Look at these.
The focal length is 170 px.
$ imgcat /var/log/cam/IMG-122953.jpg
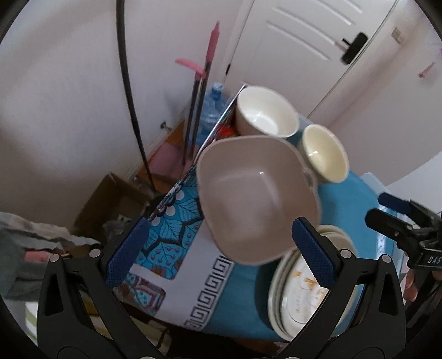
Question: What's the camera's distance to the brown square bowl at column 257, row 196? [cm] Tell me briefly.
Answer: Estimated at 23.0 centimetres.

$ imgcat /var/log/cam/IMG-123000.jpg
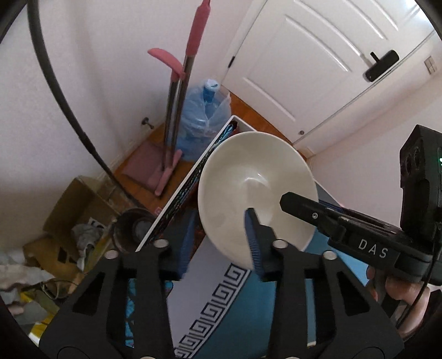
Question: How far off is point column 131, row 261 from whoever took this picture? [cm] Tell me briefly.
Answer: Somewhere near 6.7 centimetres.

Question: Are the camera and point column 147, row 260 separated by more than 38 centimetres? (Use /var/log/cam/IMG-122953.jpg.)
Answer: No

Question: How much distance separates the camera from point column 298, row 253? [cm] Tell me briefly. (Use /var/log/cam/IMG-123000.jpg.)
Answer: The depth is 6.8 centimetres.

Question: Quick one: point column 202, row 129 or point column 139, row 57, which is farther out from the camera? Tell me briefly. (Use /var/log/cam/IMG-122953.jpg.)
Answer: Point column 202, row 129 is the more distant one.

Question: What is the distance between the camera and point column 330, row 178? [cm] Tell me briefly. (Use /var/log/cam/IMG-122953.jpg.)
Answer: 26.1 centimetres from the camera.

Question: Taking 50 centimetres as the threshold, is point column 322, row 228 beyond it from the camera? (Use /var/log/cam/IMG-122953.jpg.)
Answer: No

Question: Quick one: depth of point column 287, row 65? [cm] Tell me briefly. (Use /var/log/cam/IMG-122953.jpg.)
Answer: It's roughly 91.5 centimetres from the lens.

